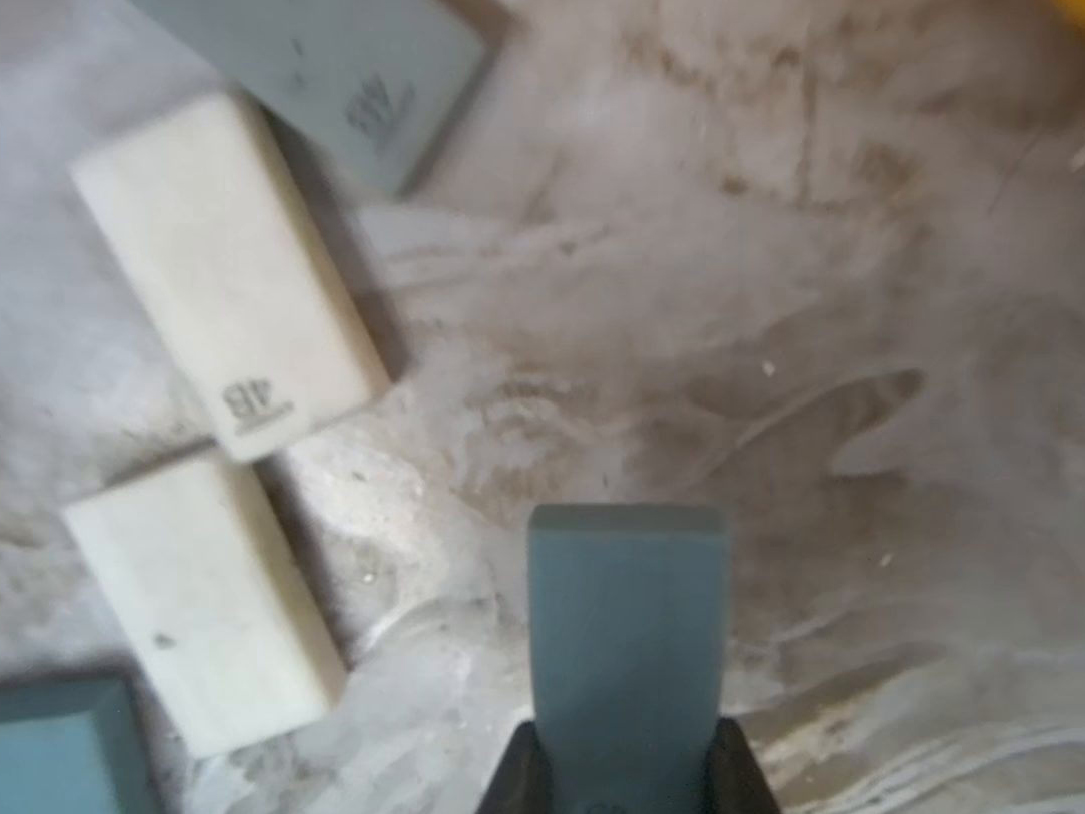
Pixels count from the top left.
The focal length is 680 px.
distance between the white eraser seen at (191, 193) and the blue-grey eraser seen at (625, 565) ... 0.074 metres.
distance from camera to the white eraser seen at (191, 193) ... 0.091 metres.
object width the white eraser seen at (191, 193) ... 0.026 metres.
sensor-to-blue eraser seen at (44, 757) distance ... 0.107 metres.
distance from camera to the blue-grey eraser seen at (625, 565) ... 0.080 metres.
